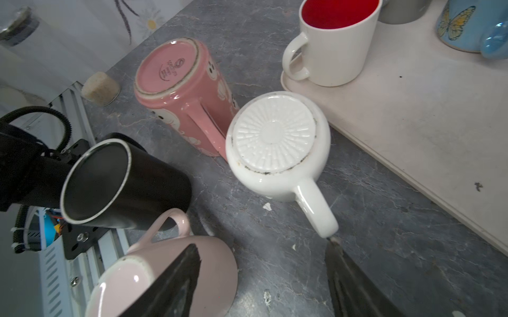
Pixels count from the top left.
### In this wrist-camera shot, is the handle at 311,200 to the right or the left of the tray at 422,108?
left

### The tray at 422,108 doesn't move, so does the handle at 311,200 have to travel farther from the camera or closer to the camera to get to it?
farther

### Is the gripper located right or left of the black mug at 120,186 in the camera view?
right

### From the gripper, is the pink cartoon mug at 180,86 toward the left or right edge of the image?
left

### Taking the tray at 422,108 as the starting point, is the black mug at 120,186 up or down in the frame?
down

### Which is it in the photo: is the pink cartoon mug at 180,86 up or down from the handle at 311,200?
up

